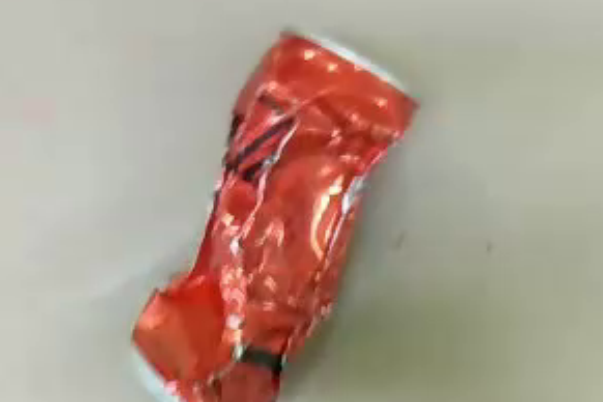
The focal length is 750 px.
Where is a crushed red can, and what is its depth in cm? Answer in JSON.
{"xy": [318, 117], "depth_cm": 21.7}
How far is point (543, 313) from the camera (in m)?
0.263
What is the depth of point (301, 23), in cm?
25.7
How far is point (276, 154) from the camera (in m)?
0.221
